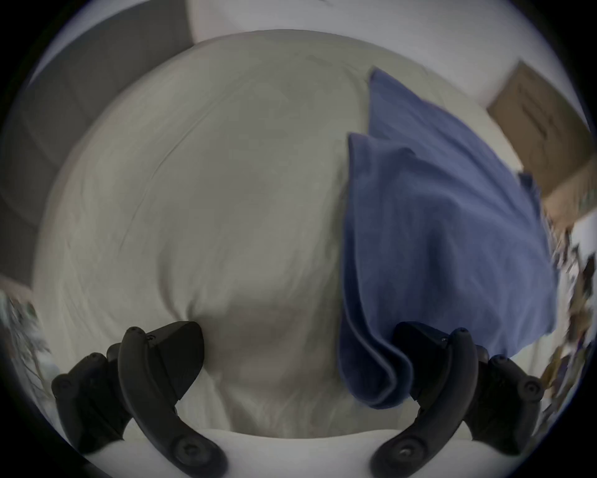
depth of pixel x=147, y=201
Around 0.087 meters.
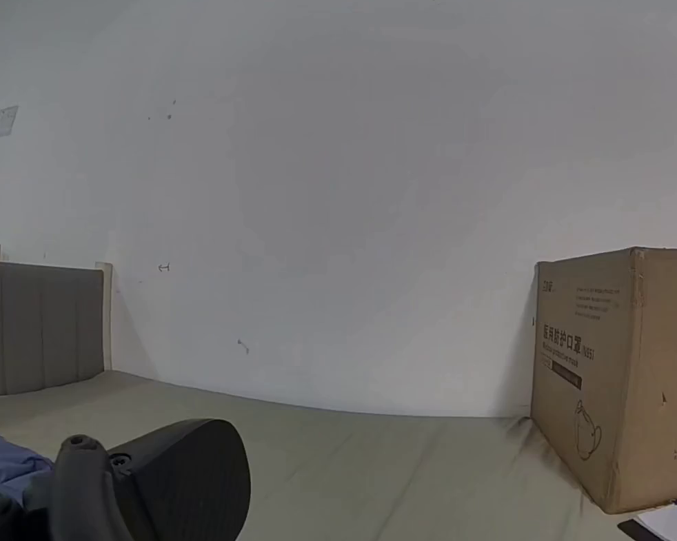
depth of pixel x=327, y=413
Around 1.163 meters.
